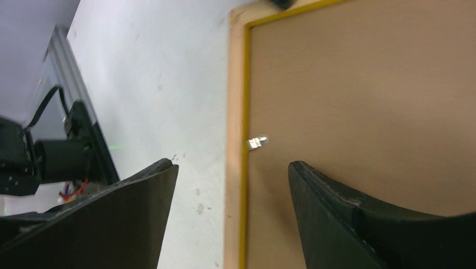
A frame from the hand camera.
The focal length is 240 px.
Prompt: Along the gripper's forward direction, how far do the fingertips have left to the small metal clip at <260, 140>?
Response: About 0.035 m.

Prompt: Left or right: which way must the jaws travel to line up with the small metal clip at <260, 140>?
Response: Right.

